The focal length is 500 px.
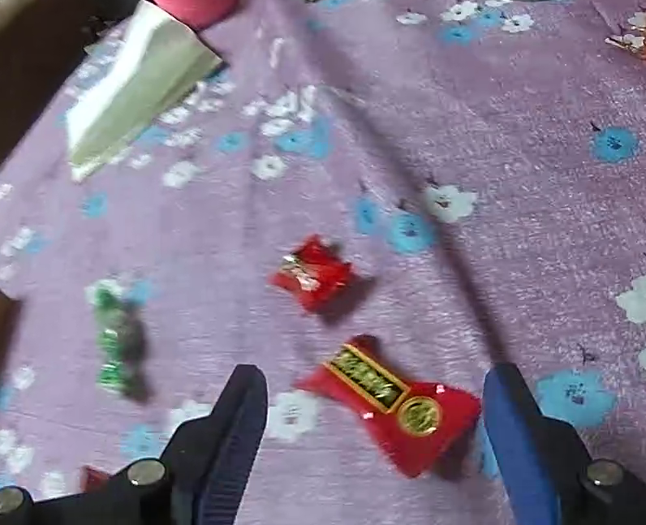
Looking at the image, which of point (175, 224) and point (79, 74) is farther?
point (79, 74)

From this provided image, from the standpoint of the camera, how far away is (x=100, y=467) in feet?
0.717

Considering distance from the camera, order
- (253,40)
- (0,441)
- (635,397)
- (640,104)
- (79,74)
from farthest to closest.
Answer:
1. (79,74)
2. (253,40)
3. (0,441)
4. (640,104)
5. (635,397)

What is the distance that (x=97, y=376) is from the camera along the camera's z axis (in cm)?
25.5

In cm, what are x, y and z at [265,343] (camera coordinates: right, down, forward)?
(-2.6, 3.6, 22.1)

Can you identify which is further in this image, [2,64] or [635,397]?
[2,64]

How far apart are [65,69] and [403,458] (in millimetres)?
1702

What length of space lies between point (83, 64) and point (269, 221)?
546mm

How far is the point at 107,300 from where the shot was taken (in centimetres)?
26.3

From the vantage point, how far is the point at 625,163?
0.634 feet

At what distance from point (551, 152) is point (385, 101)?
106mm

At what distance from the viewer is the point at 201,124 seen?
0.355m

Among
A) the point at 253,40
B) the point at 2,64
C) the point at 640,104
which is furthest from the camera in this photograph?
the point at 2,64

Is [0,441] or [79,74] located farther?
[79,74]

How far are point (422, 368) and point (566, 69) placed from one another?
0.185 metres

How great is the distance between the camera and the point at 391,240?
20.7 cm

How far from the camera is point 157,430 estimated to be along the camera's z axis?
0.218m

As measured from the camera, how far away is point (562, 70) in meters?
0.239

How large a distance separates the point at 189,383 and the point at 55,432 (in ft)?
0.332

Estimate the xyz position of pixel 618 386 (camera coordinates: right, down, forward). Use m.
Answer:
(0.100, 0.044, 0.146)

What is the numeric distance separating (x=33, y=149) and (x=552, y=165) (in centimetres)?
53.7

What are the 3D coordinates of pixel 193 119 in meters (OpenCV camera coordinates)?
(-0.102, -0.109, 0.368)

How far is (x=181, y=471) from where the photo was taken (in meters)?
0.080
